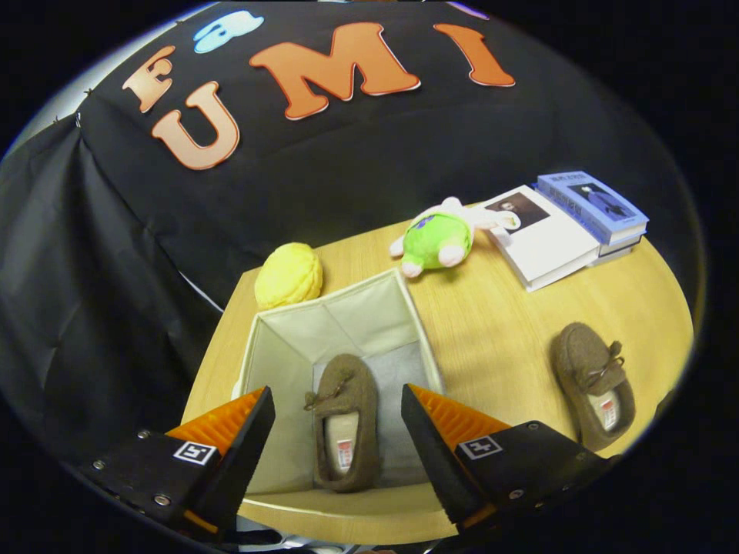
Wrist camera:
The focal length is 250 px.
How much farther into the scene does pixel (x=166, y=181) lie than the storage box at (x=338, y=324) (mm)? No need to be exact. Answer in JSON.
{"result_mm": 284}

How much farther into the scene does pixel (x=396, y=322) lie than pixel (x=446, y=434) (mm)? No need to be exact. Answer in JSON.
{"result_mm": 231}

How much farther into the scene does pixel (x=148, y=157) lie than pixel (x=516, y=388) (mm)? No need to be exact. Answer in JSON.
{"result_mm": 252}

How much farther into the scene does pixel (x=428, y=211) lie than pixel (x=322, y=451) (mm)? No need to be exact. Answer in JSON.
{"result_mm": 170}

How much is the distance from pixel (x=446, y=434) to the storage box at (x=338, y=324) (mm)? No need to be exact. Answer in JSON.
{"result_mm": 235}

